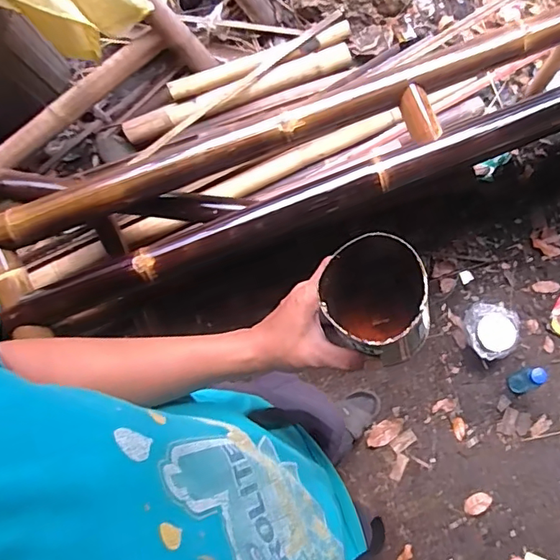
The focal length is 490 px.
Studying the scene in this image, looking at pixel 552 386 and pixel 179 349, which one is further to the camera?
pixel 552 386

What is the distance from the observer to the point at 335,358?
1.580 feet

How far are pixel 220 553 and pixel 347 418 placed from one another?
3.710ft

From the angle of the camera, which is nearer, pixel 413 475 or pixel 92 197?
pixel 92 197

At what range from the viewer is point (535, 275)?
57.33 inches

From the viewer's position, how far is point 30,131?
1600 millimetres

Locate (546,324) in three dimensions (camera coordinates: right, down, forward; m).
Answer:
(0.825, 0.136, 1.409)

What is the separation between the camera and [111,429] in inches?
12.16

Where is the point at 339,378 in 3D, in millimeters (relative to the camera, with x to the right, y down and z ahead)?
(194, 294, 1512)

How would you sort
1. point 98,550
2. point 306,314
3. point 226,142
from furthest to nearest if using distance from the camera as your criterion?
point 226,142 > point 306,314 > point 98,550

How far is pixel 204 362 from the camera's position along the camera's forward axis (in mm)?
509

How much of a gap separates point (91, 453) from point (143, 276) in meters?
0.73

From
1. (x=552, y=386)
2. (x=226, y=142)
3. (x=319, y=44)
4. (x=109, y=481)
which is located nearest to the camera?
(x=109, y=481)

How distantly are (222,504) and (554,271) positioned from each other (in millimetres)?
1439

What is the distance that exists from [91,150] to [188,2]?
591 mm

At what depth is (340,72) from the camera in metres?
1.59

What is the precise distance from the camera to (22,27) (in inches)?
59.30

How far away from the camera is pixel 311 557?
1.328ft

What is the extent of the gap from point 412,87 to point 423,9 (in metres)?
0.98

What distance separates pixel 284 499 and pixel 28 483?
221 millimetres

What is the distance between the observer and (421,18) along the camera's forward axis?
1677mm

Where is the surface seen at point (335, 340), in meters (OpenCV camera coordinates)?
(0.059, 0.058, 0.487)

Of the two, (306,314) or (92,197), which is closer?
(306,314)
